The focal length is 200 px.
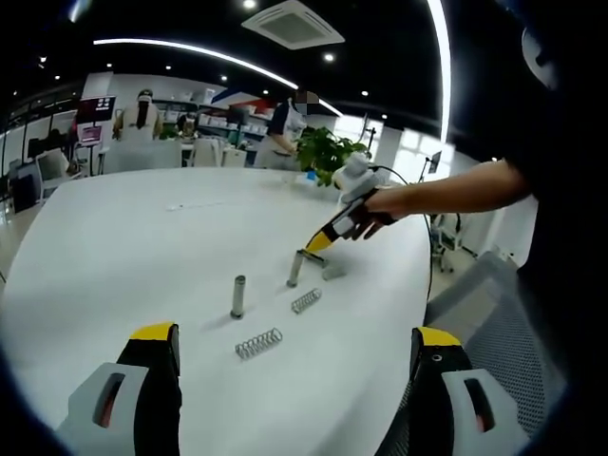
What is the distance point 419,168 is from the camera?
4148 millimetres

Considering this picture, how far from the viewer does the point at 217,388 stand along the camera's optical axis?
0.422 feet

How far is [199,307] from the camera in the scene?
210 mm

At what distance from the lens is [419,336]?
8.6 cm

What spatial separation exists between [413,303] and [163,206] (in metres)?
0.61

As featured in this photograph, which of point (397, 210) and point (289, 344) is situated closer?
point (289, 344)

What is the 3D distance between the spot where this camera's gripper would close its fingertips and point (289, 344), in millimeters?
106

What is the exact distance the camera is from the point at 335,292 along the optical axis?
1.014 feet

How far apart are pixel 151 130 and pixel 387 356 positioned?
2.42m

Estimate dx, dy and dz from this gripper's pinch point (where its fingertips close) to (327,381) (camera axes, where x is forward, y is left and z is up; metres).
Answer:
(0.047, -0.023, -0.090)

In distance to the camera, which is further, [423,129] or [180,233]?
[423,129]

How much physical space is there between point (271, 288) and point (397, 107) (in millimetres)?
5069

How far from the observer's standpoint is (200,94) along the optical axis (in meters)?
3.49

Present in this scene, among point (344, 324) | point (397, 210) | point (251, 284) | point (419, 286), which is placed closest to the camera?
point (344, 324)

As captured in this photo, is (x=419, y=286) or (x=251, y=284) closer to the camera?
(x=251, y=284)

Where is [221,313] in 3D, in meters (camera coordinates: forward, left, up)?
(0.213, 0.094, -0.094)

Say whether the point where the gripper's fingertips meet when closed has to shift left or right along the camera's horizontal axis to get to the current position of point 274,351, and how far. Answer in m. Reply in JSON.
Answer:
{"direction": "left", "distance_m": 0.032}

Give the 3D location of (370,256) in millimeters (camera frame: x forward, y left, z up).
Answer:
(469, -171, -52)

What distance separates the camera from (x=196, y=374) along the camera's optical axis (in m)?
0.13

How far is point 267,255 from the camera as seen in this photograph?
36.3cm

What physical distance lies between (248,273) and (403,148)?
5294mm

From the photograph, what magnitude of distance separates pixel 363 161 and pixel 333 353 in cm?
29.3

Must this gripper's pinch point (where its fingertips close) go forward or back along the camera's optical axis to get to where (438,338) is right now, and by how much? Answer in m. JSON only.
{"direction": "back", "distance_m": 0.036}

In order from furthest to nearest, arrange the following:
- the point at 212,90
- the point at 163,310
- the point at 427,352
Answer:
the point at 212,90 > the point at 163,310 > the point at 427,352

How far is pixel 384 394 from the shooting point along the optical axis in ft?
0.49

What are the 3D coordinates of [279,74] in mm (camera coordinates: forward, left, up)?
(3736, 514, 3906)

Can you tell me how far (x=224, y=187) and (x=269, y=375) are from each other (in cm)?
69.7
